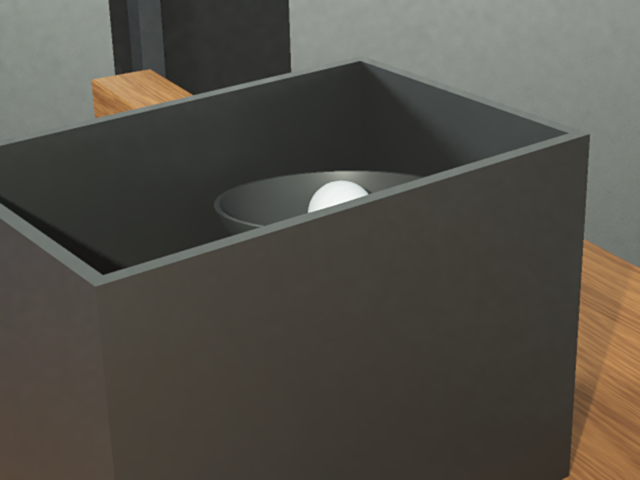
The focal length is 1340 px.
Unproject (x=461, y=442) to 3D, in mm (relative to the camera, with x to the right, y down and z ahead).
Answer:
(78, 112, 745)

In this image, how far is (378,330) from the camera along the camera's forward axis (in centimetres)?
67.8

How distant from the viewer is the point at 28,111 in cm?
349.6

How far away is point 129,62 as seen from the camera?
292.8 centimetres

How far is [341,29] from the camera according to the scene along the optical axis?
4.169m

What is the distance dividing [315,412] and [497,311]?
0.124m

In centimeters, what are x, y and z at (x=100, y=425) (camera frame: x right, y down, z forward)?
(-9.9, 8.3, 60.3)

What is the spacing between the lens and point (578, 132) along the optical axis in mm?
730

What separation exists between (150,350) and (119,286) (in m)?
0.037

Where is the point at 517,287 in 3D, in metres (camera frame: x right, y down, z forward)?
(0.108, 0.026, 0.732)

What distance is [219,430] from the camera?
2.083ft

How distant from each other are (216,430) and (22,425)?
0.390 feet

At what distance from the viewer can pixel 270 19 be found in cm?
306.6

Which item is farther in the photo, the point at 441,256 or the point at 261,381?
the point at 441,256

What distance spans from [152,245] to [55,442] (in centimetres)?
18.6

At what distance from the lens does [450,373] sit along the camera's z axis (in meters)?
0.721

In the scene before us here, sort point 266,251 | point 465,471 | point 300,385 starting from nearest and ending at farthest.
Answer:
point 266,251 → point 300,385 → point 465,471

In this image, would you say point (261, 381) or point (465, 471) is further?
point (465, 471)

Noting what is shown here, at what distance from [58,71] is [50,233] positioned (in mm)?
3147

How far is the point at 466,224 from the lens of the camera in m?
0.692

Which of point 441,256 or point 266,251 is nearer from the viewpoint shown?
point 266,251

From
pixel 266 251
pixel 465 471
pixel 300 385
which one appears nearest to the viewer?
pixel 266 251

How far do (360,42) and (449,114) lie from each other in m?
3.261
